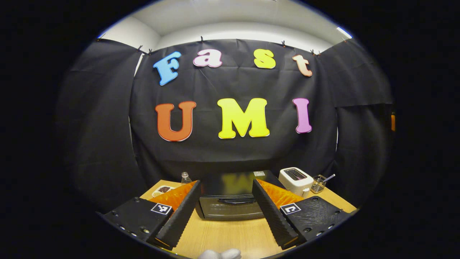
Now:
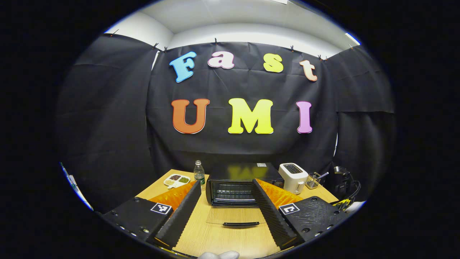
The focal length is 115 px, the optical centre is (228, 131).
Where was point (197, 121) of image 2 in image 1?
[183, 127]
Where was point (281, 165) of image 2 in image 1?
[282, 171]
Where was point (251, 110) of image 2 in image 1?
[243, 111]
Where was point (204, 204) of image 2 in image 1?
[197, 219]
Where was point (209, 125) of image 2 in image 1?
[197, 131]
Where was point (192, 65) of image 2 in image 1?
[176, 66]
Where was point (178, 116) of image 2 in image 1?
[163, 122]
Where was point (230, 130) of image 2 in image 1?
[221, 135]
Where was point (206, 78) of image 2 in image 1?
[192, 79]
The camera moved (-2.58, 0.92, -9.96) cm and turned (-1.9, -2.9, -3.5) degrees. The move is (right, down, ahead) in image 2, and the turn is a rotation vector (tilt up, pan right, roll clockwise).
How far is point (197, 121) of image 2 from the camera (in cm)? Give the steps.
Same point in image 1: (183, 127)
Lens distortion: small
With the camera's turn undone = (183, 127) rotated by (1.9, 2.9, 3.5) degrees = (190, 121)
Disparity in x = 190 - 197 = -7 px, too small to triangulate
Depth ~ 85.8 cm
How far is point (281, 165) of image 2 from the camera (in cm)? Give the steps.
Same point in image 1: (282, 171)
Lens distortion: too large to triangulate
Depth ~ 61.9 cm
